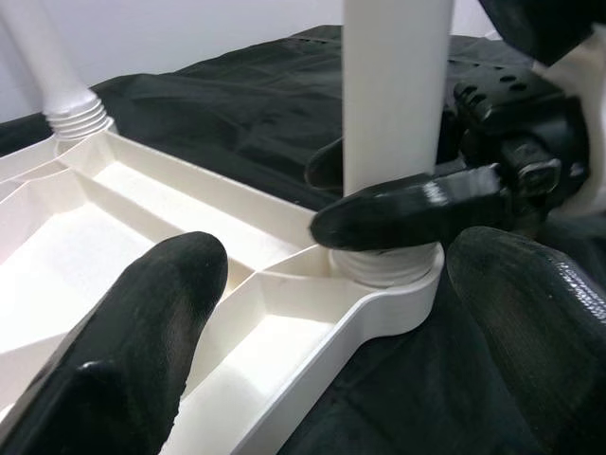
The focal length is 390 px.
Determine whether the spot at (x=507, y=133) is positioned at a distance of less than 9 centimetres from the camera. Return JSON.
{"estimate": false}
Looking at this photo, what's the depth of the spot at (x=223, y=376), in cm? Return JSON.
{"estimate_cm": 17.4}
What's the camera's distance to the spot at (x=64, y=258), in cm? Return JSON.
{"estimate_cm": 26.0}
Please tell me the depth of the spot at (x=174, y=178) as seen from the camera. Measure in cm. Return JSON.
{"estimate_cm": 30.1}
